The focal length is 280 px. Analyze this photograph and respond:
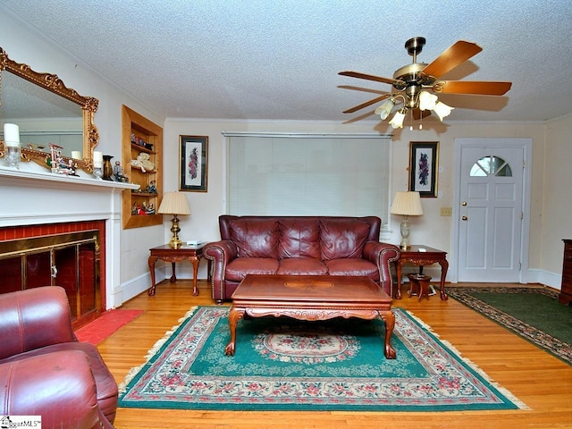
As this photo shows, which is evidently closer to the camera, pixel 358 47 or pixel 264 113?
pixel 358 47

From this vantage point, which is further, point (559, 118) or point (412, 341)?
point (559, 118)

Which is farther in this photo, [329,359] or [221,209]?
[221,209]

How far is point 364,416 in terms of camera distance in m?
1.43

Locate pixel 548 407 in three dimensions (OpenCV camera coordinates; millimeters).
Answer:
(1442, 1064, 1517)

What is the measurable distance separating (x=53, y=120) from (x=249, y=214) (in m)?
2.42

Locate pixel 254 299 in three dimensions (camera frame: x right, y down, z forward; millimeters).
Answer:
(-224, 603, 1948)

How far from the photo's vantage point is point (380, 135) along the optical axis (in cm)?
396

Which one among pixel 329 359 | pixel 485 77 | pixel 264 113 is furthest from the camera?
pixel 264 113

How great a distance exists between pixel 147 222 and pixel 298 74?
8.40 feet

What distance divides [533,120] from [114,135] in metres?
5.40

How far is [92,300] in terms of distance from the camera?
2596mm

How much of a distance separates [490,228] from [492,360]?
2625mm

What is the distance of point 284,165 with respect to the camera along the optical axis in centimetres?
402

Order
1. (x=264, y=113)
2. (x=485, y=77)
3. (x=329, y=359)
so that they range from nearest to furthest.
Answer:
(x=329, y=359), (x=485, y=77), (x=264, y=113)

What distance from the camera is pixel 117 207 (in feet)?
9.62

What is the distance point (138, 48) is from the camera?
222cm

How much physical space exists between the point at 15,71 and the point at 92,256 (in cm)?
155

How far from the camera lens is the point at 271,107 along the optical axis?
3.48 m

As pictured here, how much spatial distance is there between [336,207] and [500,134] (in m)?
2.57

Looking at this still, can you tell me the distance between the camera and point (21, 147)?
6.14 ft

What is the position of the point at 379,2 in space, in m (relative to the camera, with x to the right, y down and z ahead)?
(0.56, -1.28, 1.66)

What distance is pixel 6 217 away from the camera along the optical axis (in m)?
1.79
